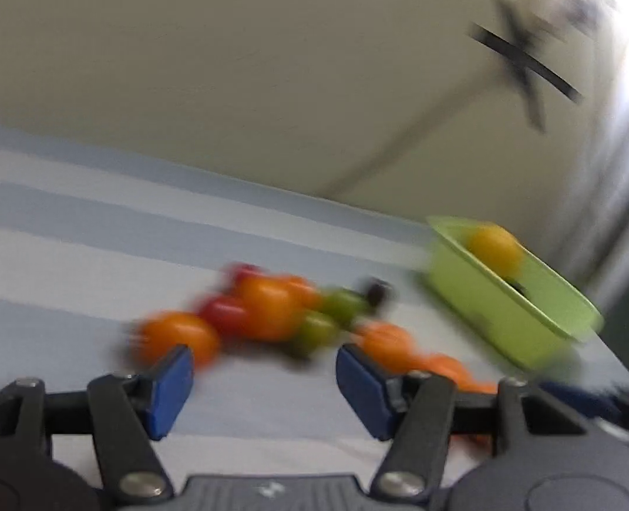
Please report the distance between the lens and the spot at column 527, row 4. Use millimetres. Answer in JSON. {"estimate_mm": 443}
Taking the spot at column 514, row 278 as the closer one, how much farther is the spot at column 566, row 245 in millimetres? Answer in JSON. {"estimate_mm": 222}
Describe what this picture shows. A blurry, tilted view past dark gripper jaws with blue pads shows orange, red, green and dark fruit-like items on a striped grey and white surface, with a light green basket holding a yellow-orange item and a black cross mark on the wall behind.
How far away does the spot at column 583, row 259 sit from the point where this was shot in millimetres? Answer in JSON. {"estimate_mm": 672}
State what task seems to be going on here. A gripper seems to be picking up fruit-like items, probably to put them in the basket.
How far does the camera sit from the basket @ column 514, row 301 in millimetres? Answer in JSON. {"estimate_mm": 328}
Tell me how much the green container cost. Can't tell from the photo.
